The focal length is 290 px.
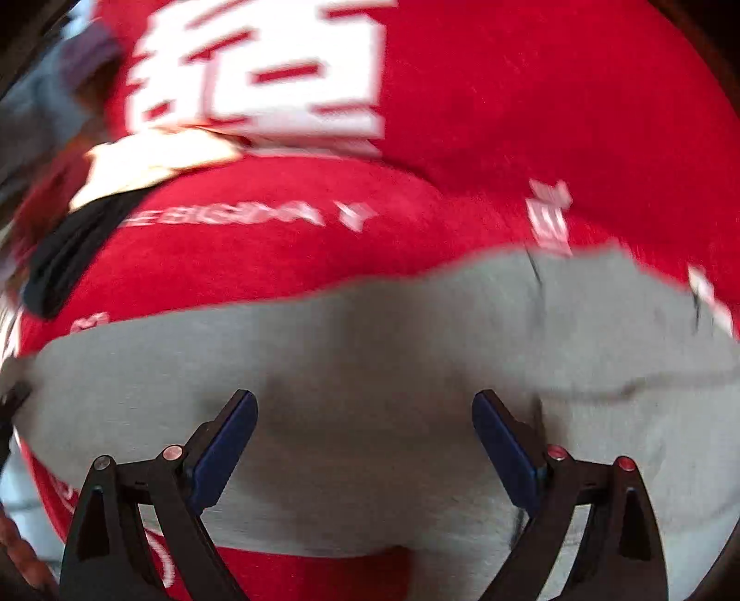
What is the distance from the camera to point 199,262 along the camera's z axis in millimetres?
175

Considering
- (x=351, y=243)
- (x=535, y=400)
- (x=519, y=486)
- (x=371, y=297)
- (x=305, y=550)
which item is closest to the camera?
(x=519, y=486)

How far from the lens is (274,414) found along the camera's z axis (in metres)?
0.120

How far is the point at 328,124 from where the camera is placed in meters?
0.221

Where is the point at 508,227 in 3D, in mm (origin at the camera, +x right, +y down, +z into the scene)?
(114, -70, 197)

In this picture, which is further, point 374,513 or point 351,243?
point 351,243

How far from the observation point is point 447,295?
151 mm

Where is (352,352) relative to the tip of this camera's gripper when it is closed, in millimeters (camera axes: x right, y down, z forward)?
(-6, -19, 4)

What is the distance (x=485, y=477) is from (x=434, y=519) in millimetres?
27

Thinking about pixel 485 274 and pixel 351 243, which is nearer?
pixel 485 274

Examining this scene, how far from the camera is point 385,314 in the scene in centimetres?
14.4

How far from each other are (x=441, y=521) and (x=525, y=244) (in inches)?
7.31

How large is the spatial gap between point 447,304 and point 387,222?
0.300ft

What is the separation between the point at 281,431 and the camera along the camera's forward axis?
11.5cm

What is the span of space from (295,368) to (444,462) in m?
0.079

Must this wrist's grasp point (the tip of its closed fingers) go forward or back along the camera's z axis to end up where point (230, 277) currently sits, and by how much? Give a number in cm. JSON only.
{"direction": "forward", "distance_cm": 3.9}

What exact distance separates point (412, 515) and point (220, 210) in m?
0.245

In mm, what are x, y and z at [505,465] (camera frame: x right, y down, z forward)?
(48, 50, 77)

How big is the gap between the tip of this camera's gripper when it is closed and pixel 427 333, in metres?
0.042

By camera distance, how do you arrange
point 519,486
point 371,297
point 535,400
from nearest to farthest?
1. point 519,486
2. point 535,400
3. point 371,297

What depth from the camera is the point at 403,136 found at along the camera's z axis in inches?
8.67

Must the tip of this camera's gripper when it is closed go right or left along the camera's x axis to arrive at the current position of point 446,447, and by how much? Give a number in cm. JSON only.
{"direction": "right", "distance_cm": 3.3}

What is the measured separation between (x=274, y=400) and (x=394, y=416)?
0.055 metres

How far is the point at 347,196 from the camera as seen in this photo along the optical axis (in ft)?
0.708

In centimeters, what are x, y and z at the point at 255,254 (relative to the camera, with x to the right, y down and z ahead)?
(-7.2, -4.1, 17.9)

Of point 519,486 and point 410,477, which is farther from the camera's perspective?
point 410,477

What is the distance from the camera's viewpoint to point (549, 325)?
13.1 centimetres
